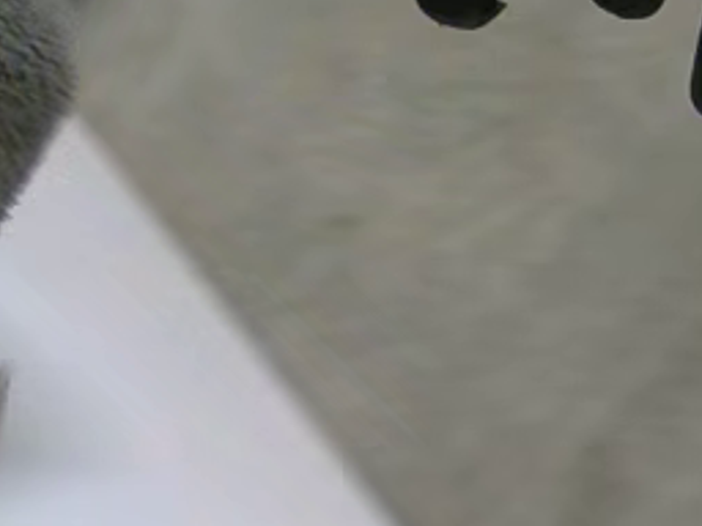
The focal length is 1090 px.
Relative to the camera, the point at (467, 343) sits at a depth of 61.3 cm.
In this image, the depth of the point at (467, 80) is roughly 65.9 cm.
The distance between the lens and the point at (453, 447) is 60.1 cm.
